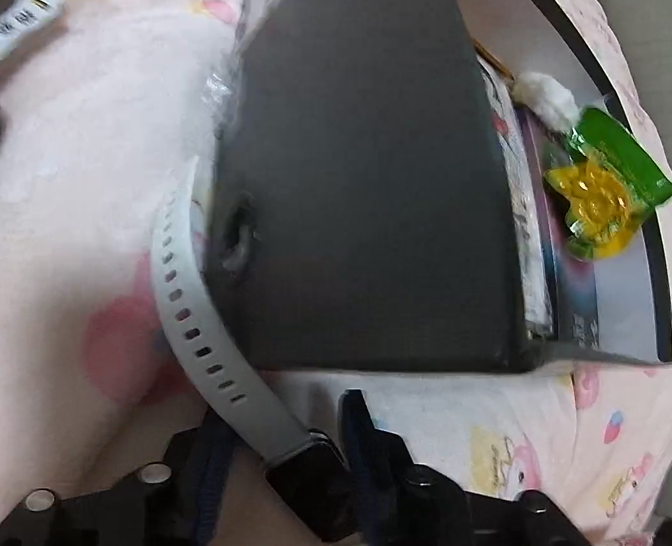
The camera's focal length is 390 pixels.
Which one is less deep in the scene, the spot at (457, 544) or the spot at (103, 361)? spot at (457, 544)
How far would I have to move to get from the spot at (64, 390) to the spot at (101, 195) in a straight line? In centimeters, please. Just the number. 5.7
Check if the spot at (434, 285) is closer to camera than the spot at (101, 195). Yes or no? Yes
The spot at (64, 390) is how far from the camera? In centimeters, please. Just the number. 8.0
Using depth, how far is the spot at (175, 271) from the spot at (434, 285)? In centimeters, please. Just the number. 6.8
